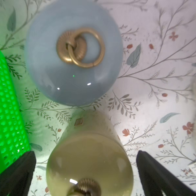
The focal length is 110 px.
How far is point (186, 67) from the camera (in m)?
0.163
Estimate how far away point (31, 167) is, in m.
0.091
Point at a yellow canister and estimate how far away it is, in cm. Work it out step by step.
Position in the image: (89, 162)
Edge pixels: (51, 152), (126, 152)
Span in the image = 126 - 51 = 75 px
True span: about 6.4 cm
Distance from the camera = focal length * true span / span in the image = 110 * 6.4 / 75 = 9.4 cm
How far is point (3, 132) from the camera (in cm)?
12.8
